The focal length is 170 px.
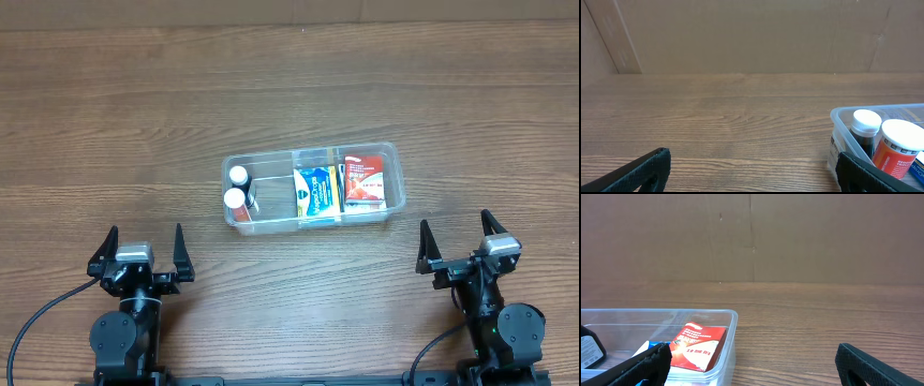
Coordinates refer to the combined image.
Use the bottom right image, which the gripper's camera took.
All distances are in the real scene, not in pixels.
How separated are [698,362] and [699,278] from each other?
0.49m

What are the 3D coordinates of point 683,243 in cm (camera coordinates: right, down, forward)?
(-24.5, -16.4, 62.5)

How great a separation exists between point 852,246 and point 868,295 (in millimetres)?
160

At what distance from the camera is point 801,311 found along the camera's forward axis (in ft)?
1.50

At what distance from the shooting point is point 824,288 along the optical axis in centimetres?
56.9

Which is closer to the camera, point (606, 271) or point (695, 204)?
point (695, 204)

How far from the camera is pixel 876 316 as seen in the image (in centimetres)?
41.8

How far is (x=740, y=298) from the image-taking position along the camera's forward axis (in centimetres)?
53.7

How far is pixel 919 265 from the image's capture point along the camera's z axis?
534mm

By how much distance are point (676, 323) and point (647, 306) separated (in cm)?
27.7

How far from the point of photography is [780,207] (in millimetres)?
526

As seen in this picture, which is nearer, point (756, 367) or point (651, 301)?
point (756, 367)

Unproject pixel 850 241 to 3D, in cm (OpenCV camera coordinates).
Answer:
(31.1, -14.9, 53.7)

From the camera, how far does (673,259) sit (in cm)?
65.8

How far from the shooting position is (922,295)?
49.1 cm

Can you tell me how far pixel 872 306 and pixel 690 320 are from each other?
452 millimetres

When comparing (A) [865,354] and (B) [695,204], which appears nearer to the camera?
(A) [865,354]
